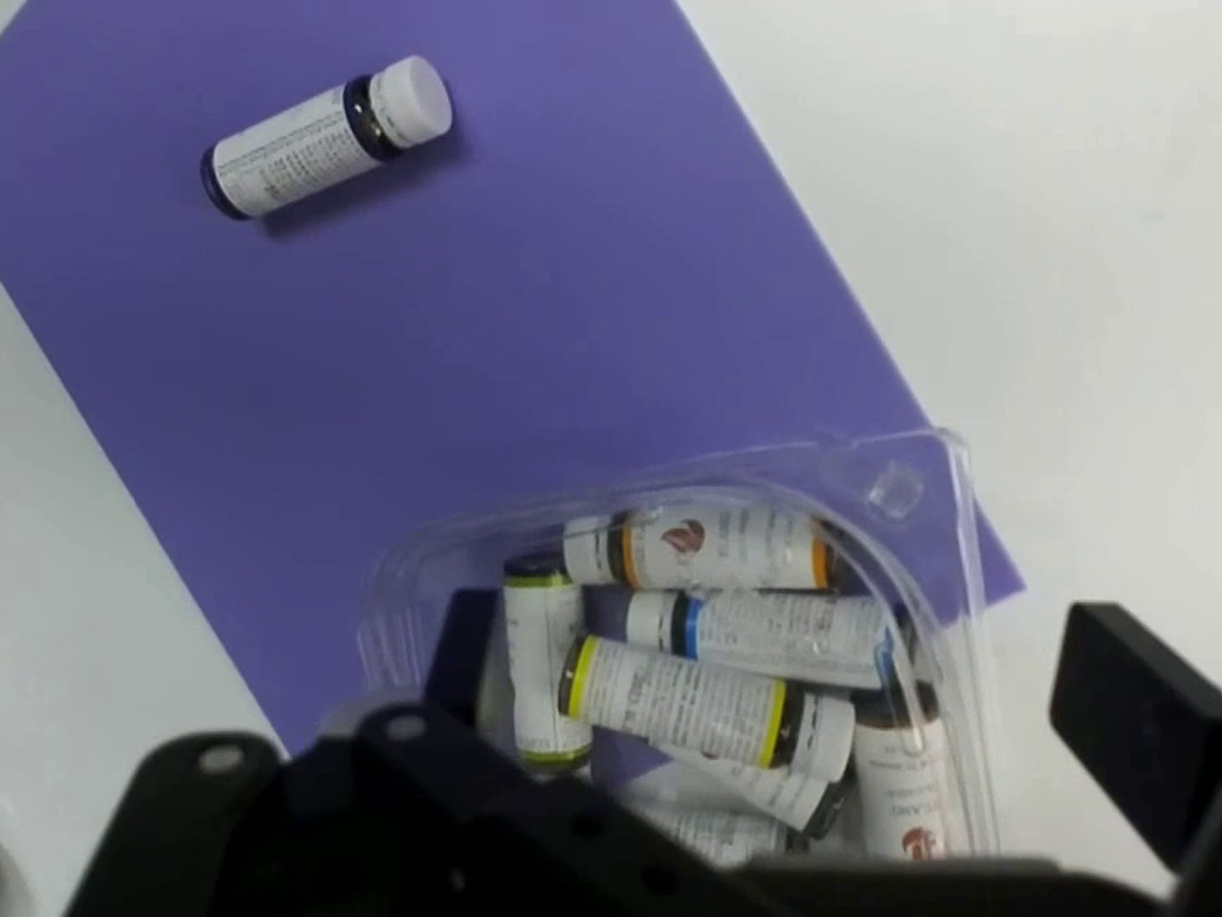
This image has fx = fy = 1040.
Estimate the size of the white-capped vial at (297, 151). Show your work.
Actual size ≈ 8.2 cm
Edge pixels: (205, 191), (446, 88)
Size in pixels = √((446 - 205)² + (191 - 88)²) = 262 px
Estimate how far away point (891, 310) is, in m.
0.277
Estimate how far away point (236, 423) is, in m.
0.367
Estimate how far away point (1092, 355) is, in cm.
26.2
